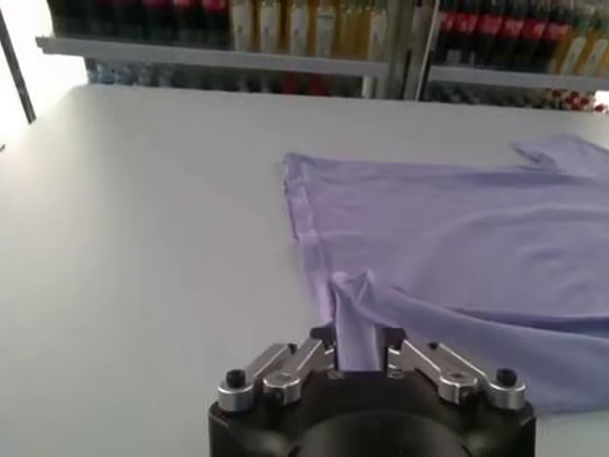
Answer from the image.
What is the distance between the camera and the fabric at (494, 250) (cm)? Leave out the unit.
36.9
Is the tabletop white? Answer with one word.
Yes
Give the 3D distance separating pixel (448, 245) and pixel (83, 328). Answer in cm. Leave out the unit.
29.8
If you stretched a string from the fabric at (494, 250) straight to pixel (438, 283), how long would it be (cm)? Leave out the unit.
8.1
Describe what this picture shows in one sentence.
A black and silver robot gripper holds the edge of a light purple piece of fabric lying on a white table, with shelves of bottled drinks in the background.
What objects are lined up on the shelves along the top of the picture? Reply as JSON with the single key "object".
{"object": "bottles"}
